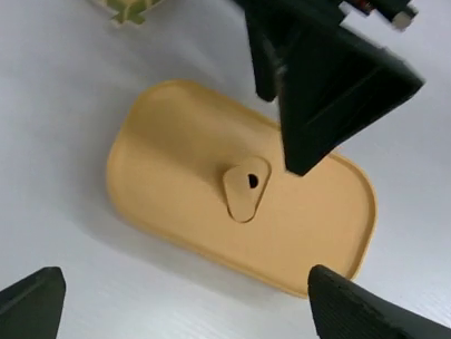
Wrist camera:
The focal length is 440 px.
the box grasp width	0.104 meters
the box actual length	0.190 meters
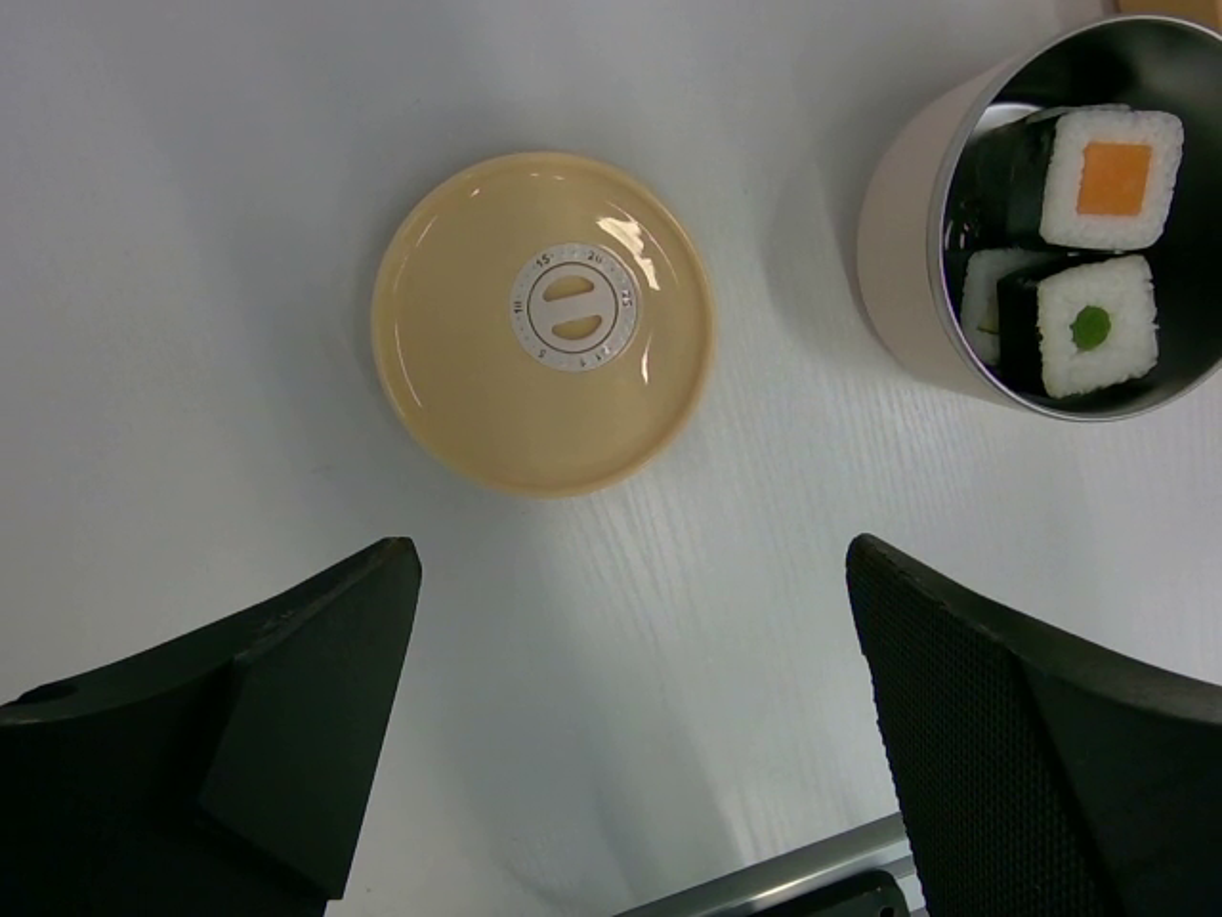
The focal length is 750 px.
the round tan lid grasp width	0.116 meters
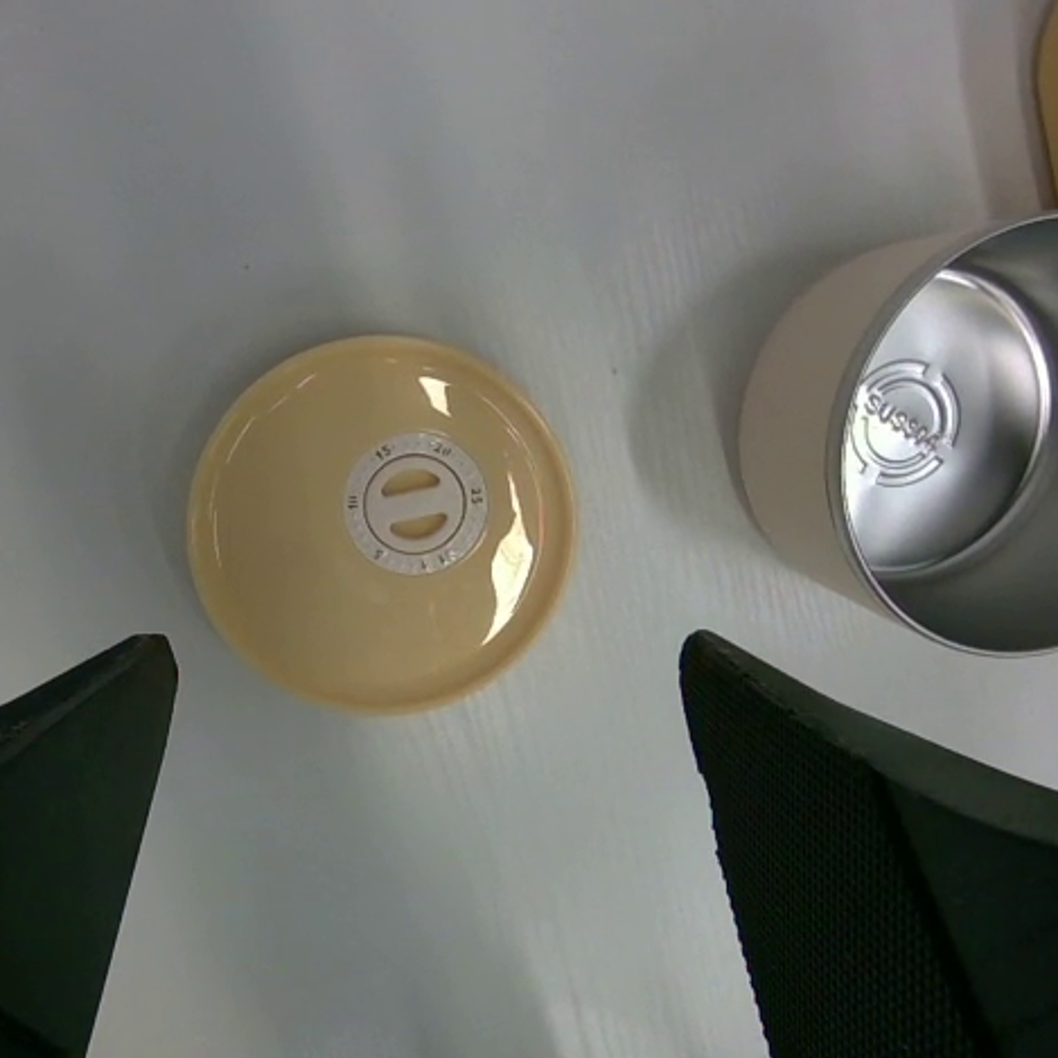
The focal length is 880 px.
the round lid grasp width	0.114 meters
